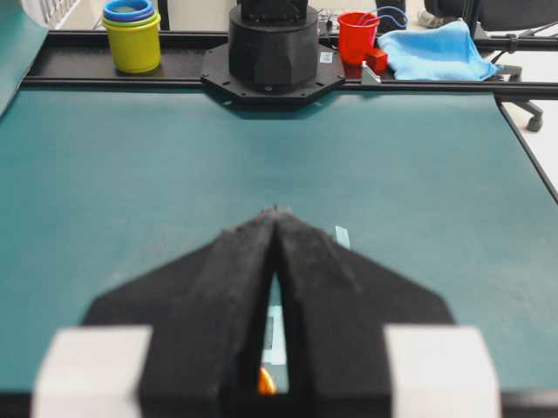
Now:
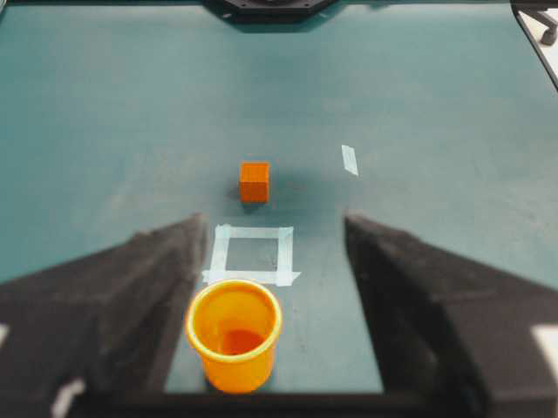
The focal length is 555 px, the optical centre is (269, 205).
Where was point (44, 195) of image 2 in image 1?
[46, 269]
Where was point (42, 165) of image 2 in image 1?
[45, 241]
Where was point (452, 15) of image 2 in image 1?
[440, 106]
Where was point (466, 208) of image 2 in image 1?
[456, 289]
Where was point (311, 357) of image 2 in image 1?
out of view
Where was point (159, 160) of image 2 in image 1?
[159, 238]
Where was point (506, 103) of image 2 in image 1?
[492, 189]
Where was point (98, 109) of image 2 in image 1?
[102, 187]
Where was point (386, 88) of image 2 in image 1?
[378, 173]
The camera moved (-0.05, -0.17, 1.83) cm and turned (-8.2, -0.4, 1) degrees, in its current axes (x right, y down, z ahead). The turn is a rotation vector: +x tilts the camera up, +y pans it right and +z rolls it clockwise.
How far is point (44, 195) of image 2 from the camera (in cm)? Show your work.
Match in image 1: (46, 269)
Lens distortion: small
Corrected for the turn = (46, 269) rotated by (8.2, 0.4, -1) degrees = (52, 193)
Parallax in x = 52 - 44 = 8 px, too small to triangulate
Depth ~ 47.3 cm
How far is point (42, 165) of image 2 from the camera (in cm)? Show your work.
Match in image 1: (45, 241)
Lens distortion: small
Corrected for the turn = (45, 241) rotated by (8.2, 0.4, -1) degrees = (49, 165)
Parallax in x = 49 - 42 = 7 px, too small to triangulate
Depth ~ 50.0 cm
